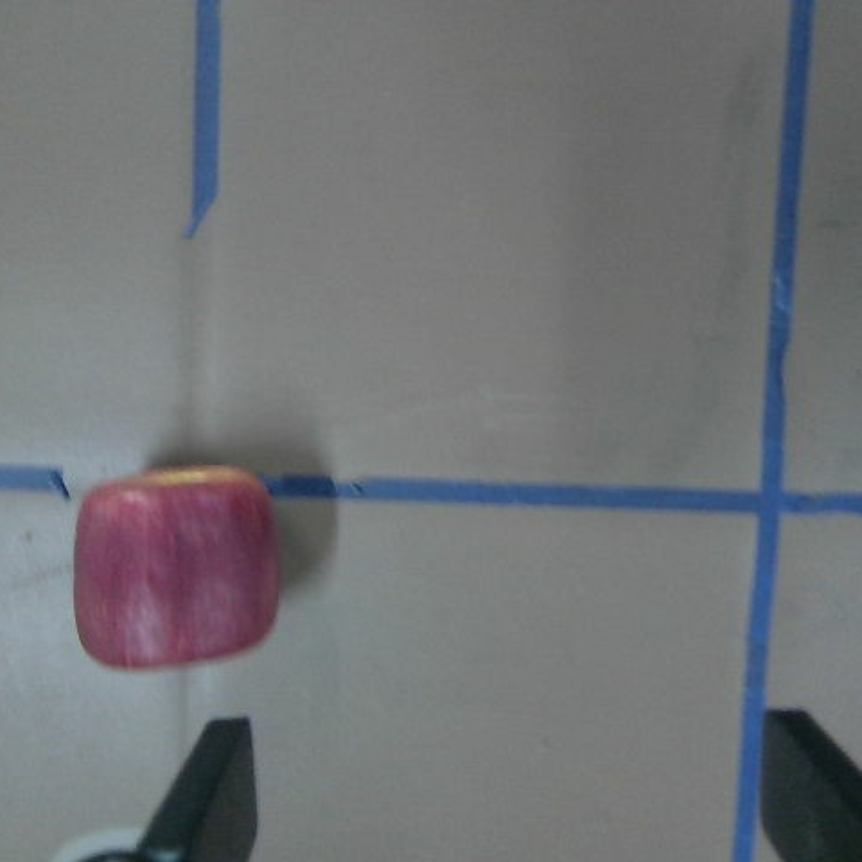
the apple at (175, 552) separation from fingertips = 17.2 centimeters
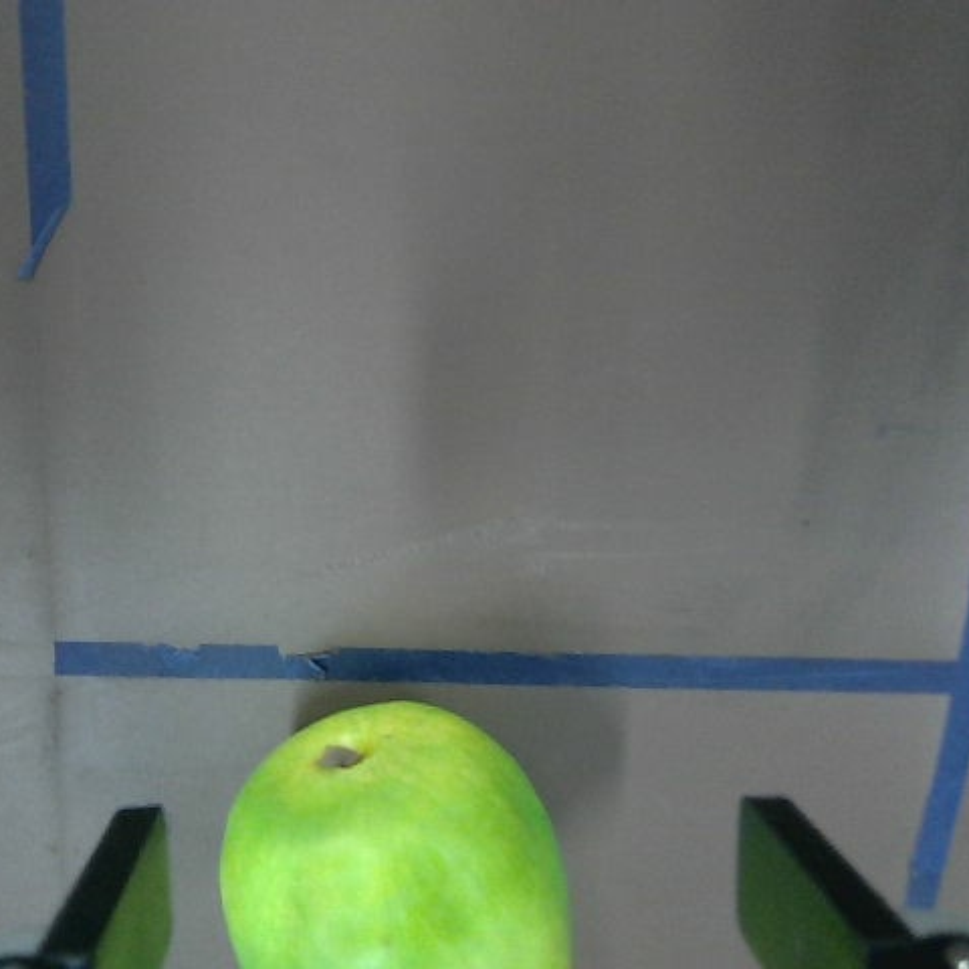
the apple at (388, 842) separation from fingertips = 4.3 centimeters
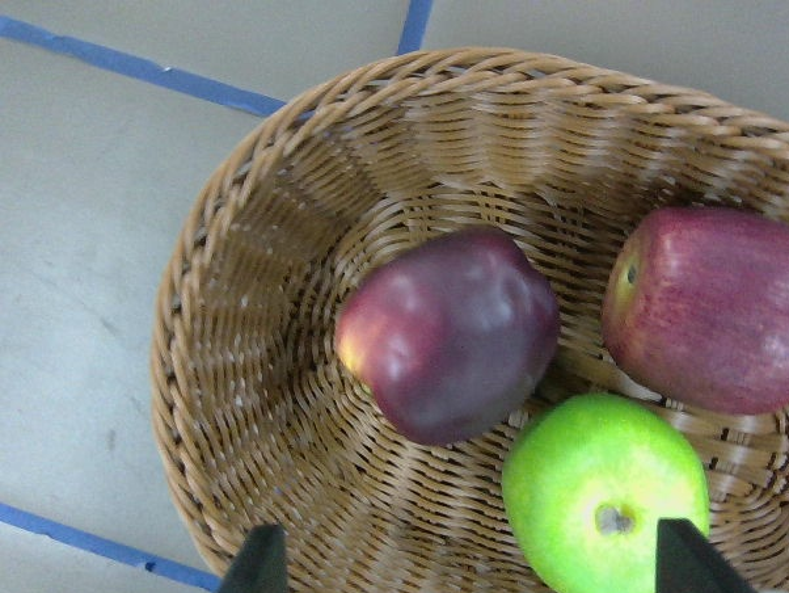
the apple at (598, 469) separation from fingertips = 8.3 centimeters
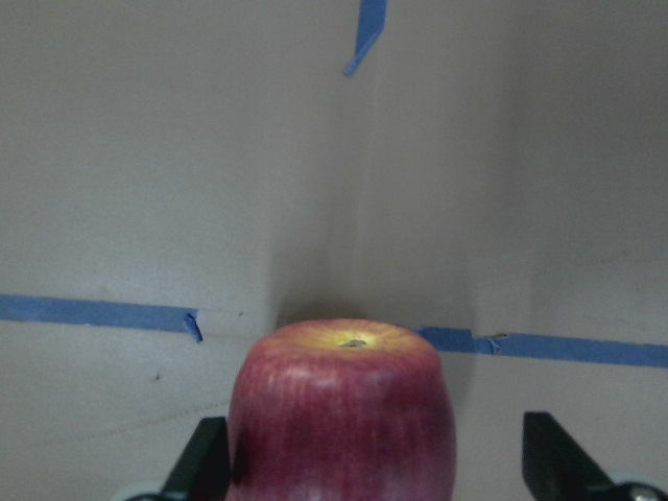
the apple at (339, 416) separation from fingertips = 3.3 centimeters
